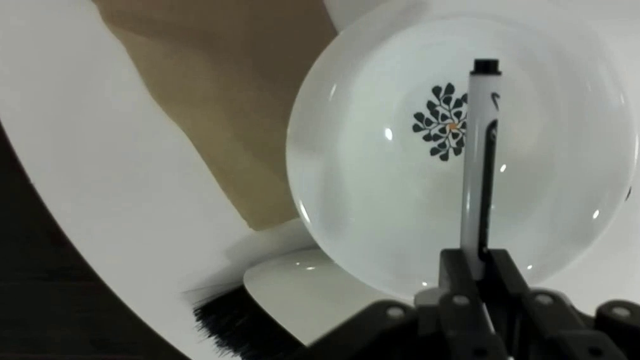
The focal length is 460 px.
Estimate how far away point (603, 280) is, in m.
0.300
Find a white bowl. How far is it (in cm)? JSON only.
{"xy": [375, 182], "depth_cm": 23.2}
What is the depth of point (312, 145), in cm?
18.7
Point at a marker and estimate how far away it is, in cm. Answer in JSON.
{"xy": [485, 75], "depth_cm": 14.3}
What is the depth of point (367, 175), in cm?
22.7
